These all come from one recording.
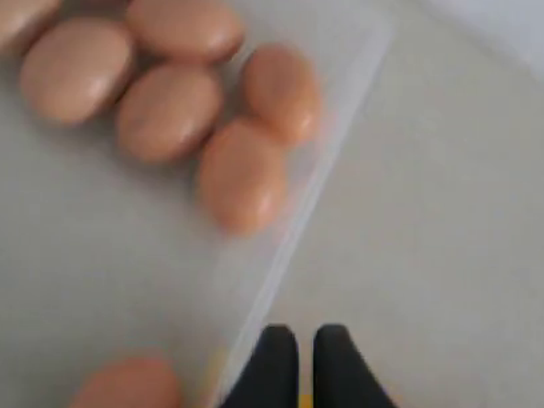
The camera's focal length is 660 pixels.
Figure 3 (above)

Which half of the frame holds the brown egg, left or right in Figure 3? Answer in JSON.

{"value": "left"}

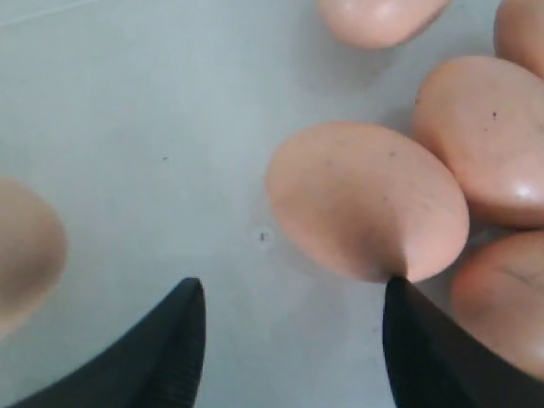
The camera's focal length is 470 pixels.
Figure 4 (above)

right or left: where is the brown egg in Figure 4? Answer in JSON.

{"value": "right"}

